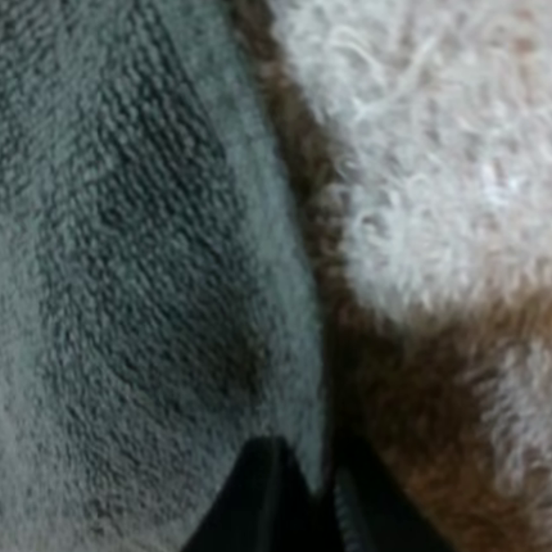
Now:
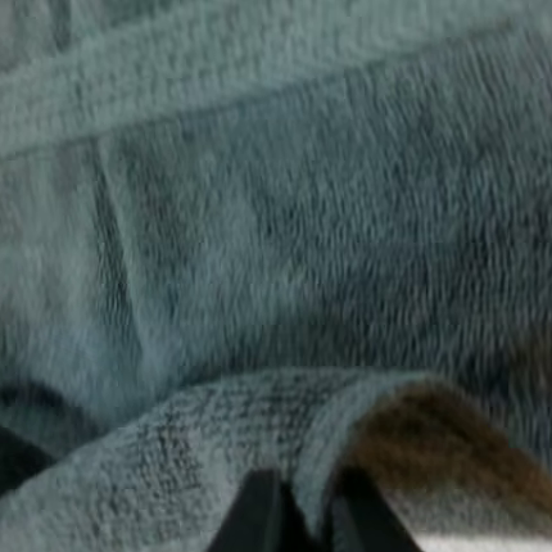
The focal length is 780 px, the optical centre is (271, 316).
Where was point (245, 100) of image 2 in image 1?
out of view
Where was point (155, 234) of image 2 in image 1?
out of view
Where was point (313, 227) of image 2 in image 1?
out of view
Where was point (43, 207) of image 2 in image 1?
out of view
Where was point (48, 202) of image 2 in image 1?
out of view
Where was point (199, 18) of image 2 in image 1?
out of view
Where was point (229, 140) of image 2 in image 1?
out of view
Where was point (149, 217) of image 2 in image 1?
out of view
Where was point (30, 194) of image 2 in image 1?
out of view
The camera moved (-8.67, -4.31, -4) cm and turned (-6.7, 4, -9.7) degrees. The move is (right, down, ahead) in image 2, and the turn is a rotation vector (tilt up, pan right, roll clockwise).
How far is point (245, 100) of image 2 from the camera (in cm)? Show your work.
In image 1: out of view, so can't triangulate
Depth ≈ 15.1 cm
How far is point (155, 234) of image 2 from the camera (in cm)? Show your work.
In image 1: out of view, so can't triangulate
Depth ≈ 16.9 cm
